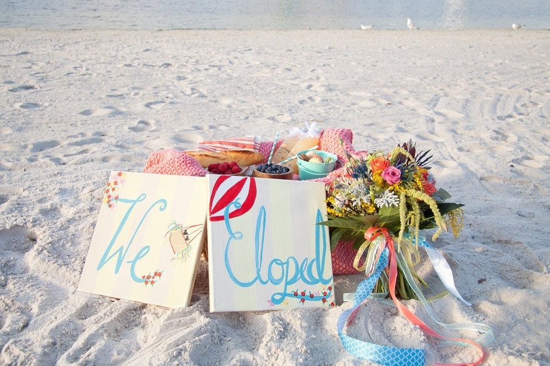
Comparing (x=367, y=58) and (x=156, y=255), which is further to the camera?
(x=367, y=58)

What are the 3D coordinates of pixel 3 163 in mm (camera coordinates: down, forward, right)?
(-171, 4031, -2339)

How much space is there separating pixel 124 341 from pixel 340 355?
0.96 m

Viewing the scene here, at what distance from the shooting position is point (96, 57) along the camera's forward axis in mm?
8516

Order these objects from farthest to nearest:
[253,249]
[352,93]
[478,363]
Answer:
[352,93]
[253,249]
[478,363]

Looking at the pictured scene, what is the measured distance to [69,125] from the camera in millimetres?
5137

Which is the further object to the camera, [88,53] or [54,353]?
[88,53]

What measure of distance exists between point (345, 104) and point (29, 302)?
192 inches

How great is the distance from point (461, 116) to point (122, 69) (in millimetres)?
5269

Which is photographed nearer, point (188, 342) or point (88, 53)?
point (188, 342)

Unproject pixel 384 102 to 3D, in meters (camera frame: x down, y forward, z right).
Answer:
(-1.11, 6.48, 1.51)

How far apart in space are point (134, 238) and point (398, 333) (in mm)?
1411

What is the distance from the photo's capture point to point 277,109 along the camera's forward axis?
6.05m

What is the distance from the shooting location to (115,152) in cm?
439

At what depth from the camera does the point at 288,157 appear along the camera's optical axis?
3.37 m

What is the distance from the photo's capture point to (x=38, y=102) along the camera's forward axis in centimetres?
584

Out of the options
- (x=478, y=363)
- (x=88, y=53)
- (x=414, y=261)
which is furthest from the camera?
(x=88, y=53)

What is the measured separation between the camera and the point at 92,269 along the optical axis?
2469 millimetres

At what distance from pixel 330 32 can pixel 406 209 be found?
1252 cm

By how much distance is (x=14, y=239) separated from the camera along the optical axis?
2906 mm

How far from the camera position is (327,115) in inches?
232

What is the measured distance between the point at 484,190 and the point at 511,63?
630cm

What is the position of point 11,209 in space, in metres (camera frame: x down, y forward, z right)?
(0.18, 3.21, -1.80)
